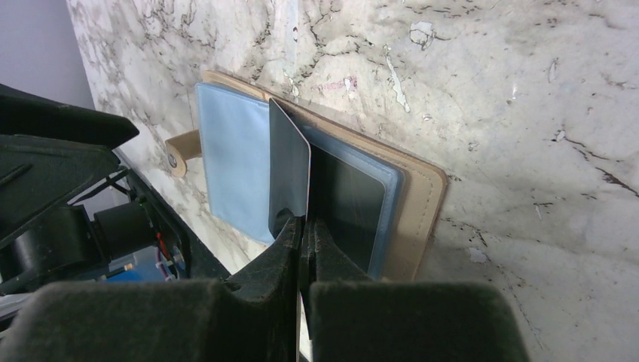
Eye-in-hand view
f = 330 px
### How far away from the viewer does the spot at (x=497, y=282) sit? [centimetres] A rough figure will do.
I'd say 11 cm.

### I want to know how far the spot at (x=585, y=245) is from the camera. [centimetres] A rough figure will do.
About 8 cm from the camera.

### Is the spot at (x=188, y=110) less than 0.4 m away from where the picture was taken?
yes

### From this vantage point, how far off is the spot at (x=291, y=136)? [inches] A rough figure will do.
About 6 in from the camera.

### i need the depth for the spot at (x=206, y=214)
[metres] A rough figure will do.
0.29 m from the camera.

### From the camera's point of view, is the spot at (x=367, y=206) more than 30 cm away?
no

